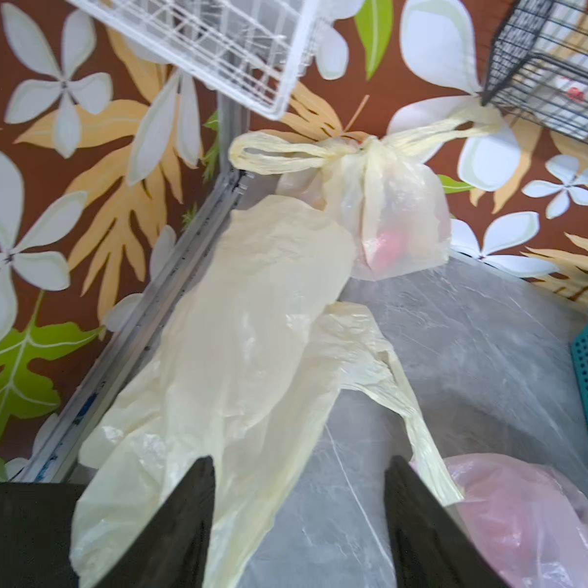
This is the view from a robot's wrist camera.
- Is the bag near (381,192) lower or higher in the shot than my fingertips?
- higher
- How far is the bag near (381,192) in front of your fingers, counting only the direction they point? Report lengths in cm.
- approximately 35 centimetres
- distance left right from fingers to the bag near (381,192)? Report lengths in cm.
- right 10 centimetres
